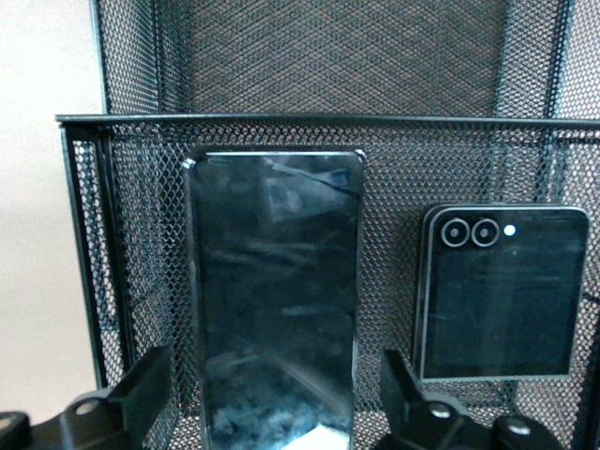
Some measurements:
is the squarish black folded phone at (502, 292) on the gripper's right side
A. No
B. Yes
B
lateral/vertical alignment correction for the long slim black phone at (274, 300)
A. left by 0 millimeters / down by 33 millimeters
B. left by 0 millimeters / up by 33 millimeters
B
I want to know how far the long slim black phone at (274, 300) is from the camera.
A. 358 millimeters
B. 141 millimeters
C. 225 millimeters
B
